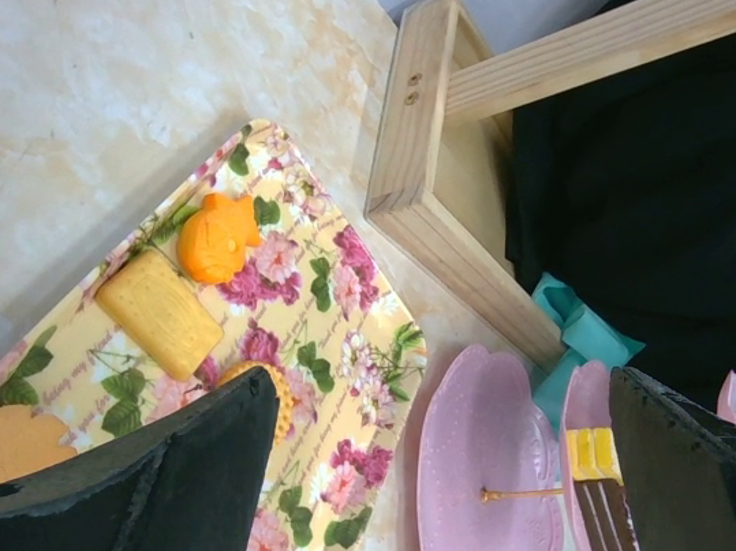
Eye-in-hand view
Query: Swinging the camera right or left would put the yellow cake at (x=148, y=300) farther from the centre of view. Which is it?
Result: Right
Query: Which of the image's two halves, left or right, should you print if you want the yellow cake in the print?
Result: Left
